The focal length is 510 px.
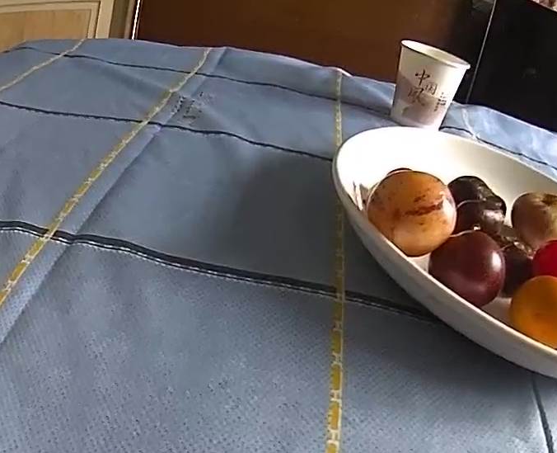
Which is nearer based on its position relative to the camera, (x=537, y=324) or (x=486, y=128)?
(x=537, y=324)

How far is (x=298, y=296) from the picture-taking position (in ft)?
0.812

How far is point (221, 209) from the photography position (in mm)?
301

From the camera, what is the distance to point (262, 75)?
552 mm

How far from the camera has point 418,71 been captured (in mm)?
478

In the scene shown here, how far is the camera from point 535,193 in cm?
33.5

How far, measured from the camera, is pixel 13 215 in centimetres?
26.4

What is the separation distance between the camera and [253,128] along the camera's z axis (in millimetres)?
419

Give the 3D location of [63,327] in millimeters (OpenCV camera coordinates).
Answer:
(-93, 41, 203)

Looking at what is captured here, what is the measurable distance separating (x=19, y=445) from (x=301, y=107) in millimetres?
406

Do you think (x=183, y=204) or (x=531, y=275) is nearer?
(x=531, y=275)

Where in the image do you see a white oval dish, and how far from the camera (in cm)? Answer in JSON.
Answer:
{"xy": [350, 173], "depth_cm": 30.8}

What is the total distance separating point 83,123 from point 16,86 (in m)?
0.122

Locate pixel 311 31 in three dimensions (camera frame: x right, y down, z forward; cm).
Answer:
(8.8, -50.8, 124.5)

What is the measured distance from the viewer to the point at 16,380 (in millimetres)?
175

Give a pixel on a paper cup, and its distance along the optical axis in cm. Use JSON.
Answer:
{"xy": [430, 82], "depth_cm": 47.9}

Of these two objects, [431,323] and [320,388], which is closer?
[320,388]

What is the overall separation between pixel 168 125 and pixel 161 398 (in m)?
0.264

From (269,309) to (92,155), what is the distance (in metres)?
0.182
